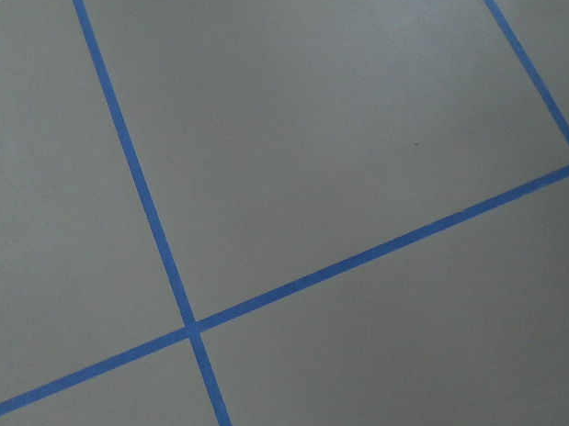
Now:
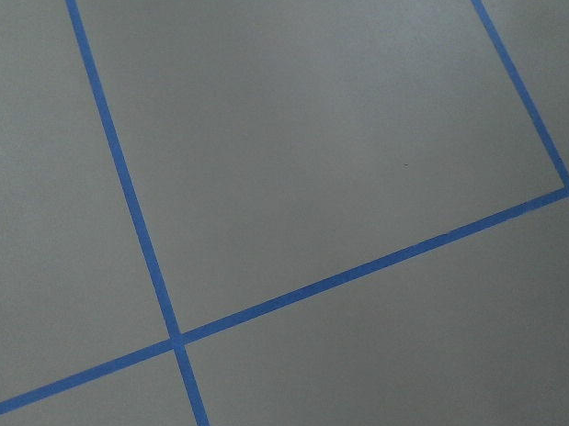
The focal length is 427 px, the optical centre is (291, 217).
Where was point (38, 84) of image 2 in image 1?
[46, 79]
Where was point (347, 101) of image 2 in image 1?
[355, 84]
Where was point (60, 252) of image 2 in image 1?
[72, 244]
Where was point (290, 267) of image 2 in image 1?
[303, 251]
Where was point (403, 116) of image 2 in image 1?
[411, 96]
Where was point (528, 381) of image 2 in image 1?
[553, 358]
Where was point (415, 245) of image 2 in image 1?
[430, 224]
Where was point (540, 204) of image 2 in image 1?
[554, 178]
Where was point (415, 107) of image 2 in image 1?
[422, 88]
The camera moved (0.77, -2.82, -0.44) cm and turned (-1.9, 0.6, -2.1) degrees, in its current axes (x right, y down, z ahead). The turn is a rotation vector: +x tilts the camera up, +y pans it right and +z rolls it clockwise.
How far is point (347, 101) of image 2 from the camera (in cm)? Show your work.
Same point in image 1: (355, 84)
Lens distortion: small
With the camera's turn undone = (355, 84) rotated by (1.9, -0.6, 2.1) degrees = (356, 71)
Disparity in y = 71 - 101 = -30 px
Pixels from centre = 71 - 217 = -146 px
Depth = (focal length * move down - pixels from centre * move ahead) / disparity = (427 * (-2.82) - (-146) * (-0.44)) / (-30) = (-1204.14 - 64.24) / (-30) = -1268.38 / (-30) = 42.3 cm
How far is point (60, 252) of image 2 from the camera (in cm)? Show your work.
Same point in image 1: (72, 244)
Lens distortion: small
With the camera's turn undone = (72, 244) rotated by (1.9, -0.6, 2.1) degrees = (66, 222)
Disparity in y = 222 - 252 = -30 px
Pixels from centre = 222 - 217 = 5 px
Depth = (focal length * move down - pixels from centre * move ahead) / disparity = (427 * (-2.82) - 5 * (-0.44)) / (-30) = (-1204.14 - (-2.2)) / (-30) = -1201.94 / (-30) = 40.1 cm
